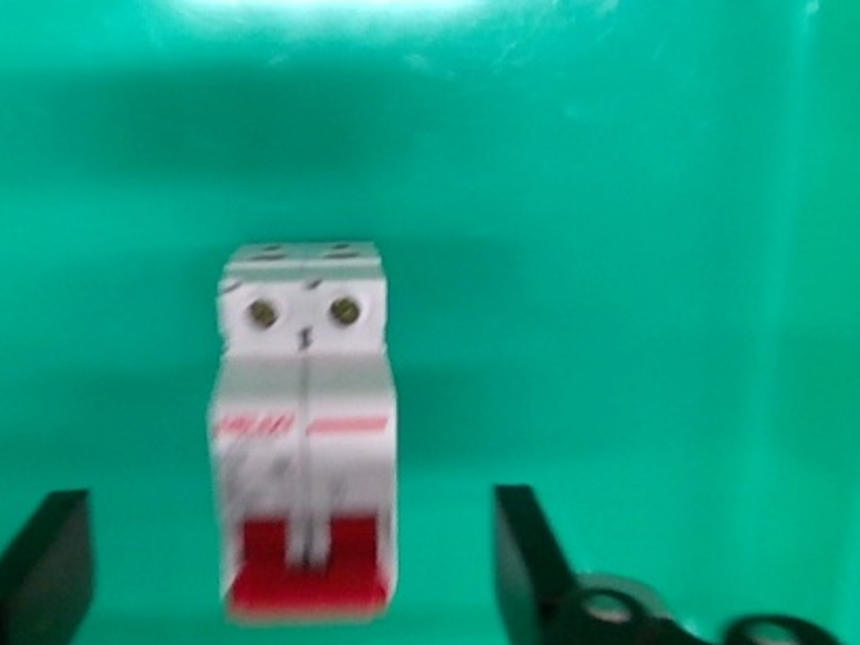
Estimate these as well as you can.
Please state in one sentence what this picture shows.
The picture shows a white circuit breaker with a red switch on a shiny green surface, positioned between the dark fingers of a gripper.
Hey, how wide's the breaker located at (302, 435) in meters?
Around 0.037 m, I'd say.
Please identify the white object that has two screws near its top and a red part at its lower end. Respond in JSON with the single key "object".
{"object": "circuit breaker"}
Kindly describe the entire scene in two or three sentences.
A white two-pole circuit breaker with a red toggle lies on a glossy green surface. Dark gripper fingers enter the view from the bottom on either side of it. A bright reflection is visible along the top edge of the image, which is somewhat blurred.
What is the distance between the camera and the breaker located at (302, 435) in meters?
It's 0.162 m away.
